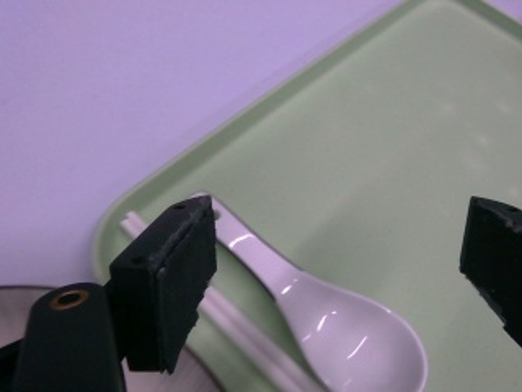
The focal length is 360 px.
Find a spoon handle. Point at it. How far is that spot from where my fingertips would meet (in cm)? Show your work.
Where the fingertips would meet: pixel (338, 219), depth: about 11.4 cm
Spoon handle: pixel (271, 267), depth: about 17.0 cm
Forward = object depth - fingertip depth = 17.0 - 11.4 = 5.6 cm
Right of the fingertips: about -2.7 cm
Down from the fingertips: about 2.6 cm
Distance = sqrt(forward^2 + right^2 + down^2) = sqrt(5.6^2 + (-2.7)^2 + 2.6^2) = 6.7 cm
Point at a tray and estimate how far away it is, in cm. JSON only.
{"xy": [449, 110], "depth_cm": 26.0}
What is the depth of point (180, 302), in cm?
7.4
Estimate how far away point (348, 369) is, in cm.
15.6
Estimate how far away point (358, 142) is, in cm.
22.7
